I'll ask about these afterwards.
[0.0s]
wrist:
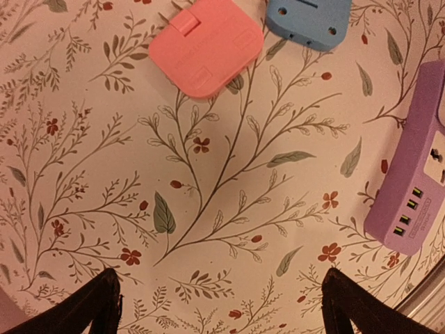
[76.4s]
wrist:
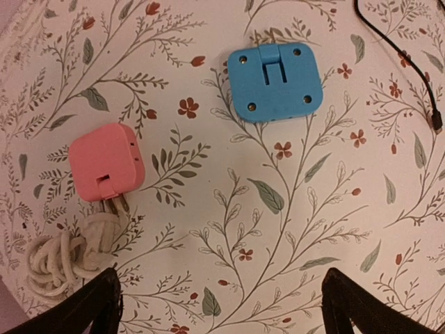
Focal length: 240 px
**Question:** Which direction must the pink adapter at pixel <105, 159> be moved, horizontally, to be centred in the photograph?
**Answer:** right

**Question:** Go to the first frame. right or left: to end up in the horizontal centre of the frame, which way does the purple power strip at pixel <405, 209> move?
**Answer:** left

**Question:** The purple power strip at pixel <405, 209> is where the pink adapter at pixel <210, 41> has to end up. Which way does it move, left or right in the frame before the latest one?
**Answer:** right

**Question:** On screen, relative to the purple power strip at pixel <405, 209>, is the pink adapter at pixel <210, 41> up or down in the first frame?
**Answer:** up

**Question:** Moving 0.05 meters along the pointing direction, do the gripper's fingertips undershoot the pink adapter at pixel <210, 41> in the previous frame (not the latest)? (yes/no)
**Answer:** Yes

